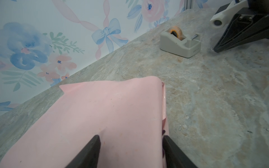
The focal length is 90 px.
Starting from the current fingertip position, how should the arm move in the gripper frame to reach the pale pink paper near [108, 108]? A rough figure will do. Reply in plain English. Relative to the jaws and in their own frame, the pale pink paper near [108, 108] is 29 mm to the left, 7 mm up and 37 mm forward.
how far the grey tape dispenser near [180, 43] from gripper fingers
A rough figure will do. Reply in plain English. Straight-line range from the fingertips to the grey tape dispenser near [180, 43]: 277 mm.
